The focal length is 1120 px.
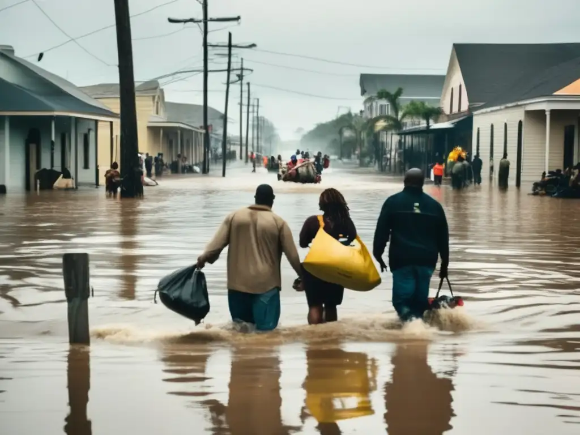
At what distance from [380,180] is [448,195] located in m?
18.9

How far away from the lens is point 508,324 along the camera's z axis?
34.4 ft

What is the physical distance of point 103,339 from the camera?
9602mm

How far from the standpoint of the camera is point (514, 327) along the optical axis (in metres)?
10.4

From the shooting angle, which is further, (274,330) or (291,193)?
(291,193)

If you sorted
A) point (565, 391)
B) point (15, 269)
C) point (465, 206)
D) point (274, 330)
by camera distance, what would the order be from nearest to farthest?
point (565, 391)
point (274, 330)
point (15, 269)
point (465, 206)

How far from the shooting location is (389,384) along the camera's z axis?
7.62m

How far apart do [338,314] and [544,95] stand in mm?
32543

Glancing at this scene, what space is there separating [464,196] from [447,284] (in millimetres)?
23917

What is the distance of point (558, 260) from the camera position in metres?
16.3

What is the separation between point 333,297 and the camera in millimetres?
9953

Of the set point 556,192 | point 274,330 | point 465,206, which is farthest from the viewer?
point 556,192

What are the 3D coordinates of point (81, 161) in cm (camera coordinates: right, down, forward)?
(-942, -254, 5059)

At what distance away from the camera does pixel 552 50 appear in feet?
227

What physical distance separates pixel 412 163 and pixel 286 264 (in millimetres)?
57496

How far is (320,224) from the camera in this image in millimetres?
9945

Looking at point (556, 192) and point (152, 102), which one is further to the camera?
point (152, 102)

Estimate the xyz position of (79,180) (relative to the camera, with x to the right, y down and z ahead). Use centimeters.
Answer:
(-952, -168, 5069)

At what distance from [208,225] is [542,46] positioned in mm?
51262

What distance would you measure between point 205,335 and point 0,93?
3292 centimetres

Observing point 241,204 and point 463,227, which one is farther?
point 241,204

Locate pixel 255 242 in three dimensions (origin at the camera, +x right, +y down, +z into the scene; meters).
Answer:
(-0.29, 0.21, 9.47)

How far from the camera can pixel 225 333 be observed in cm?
968
